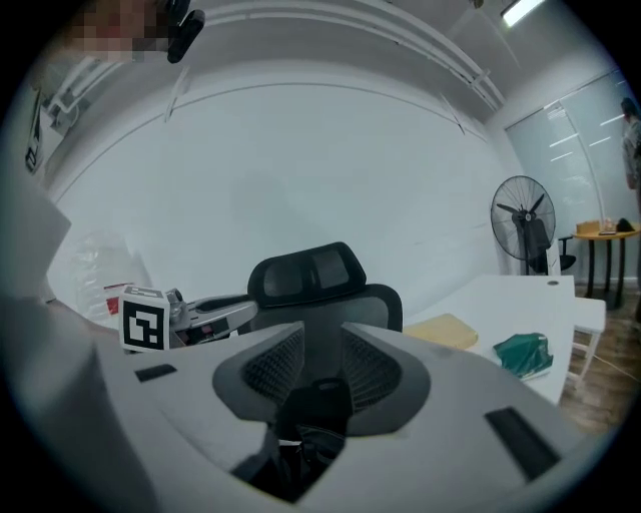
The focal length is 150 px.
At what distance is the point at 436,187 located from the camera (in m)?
0.79

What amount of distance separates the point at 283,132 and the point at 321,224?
1.656ft

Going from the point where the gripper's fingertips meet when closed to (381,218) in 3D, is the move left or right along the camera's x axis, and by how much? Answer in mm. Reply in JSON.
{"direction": "right", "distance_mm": 287}

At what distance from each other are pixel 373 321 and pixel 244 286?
0.48 meters

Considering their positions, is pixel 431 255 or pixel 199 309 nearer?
pixel 199 309

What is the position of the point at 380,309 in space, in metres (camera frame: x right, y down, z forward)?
(0.179, 0.175, 0.433)

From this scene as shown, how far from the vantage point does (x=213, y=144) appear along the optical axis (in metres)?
0.55

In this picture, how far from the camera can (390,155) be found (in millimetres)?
730

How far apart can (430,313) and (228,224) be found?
1061 mm

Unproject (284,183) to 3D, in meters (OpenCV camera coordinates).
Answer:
(-0.158, -0.291, 0.603)

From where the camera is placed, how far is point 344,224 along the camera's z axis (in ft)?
2.10

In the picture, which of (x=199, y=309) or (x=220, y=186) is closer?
(x=199, y=309)

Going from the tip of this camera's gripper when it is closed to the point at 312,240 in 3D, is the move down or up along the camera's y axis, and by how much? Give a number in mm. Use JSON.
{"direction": "up", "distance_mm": 99}

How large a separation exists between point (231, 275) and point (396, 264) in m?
0.72

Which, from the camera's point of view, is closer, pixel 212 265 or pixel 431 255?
pixel 212 265

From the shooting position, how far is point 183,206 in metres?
0.51

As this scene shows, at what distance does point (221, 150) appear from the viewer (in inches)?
21.78

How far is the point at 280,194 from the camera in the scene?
23.49 inches

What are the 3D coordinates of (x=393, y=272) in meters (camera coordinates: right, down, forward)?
(0.333, 0.093, 0.667)

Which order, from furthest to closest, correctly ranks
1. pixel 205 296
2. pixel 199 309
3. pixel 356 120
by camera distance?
pixel 356 120 → pixel 205 296 → pixel 199 309

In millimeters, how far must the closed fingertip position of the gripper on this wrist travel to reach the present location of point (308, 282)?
383

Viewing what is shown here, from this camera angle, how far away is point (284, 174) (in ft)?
1.99

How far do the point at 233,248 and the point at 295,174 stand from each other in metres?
0.41

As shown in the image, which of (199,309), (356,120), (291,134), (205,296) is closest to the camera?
(199,309)

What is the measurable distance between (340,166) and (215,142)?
2.040 ft

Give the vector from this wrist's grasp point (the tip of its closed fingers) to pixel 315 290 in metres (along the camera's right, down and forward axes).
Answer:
(-0.012, 0.066, 0.362)

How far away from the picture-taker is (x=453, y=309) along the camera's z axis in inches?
21.93
